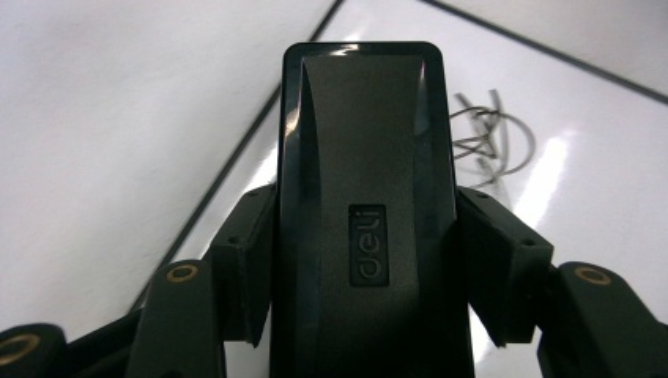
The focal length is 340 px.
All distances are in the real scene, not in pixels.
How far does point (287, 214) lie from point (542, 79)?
120mm

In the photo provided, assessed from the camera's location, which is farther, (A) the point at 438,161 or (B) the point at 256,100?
(B) the point at 256,100

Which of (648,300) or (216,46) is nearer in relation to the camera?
(648,300)

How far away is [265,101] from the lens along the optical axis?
0.140m

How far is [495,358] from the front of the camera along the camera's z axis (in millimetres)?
105

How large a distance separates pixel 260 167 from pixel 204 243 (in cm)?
3.4

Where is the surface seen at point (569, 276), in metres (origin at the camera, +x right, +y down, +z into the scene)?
(0.042, 0.016, 0.061)

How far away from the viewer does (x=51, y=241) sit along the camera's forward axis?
0.128 metres

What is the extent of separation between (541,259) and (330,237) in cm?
4.3

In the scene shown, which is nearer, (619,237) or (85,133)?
(619,237)

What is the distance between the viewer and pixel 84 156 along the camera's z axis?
0.137 m

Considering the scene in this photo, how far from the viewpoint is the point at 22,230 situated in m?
0.130

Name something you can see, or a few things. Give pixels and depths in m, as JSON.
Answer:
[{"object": "board", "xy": [588, 166], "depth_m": 0.126}, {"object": "dark pen scribble", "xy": [487, 137], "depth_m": 0.130}]

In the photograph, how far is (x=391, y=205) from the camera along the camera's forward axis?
8.3 cm

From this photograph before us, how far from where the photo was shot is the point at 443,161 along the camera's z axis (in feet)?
0.283

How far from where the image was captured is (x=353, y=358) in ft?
0.240

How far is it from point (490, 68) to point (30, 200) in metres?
0.190

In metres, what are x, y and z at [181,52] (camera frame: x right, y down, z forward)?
(-0.067, -0.060, 0.149)
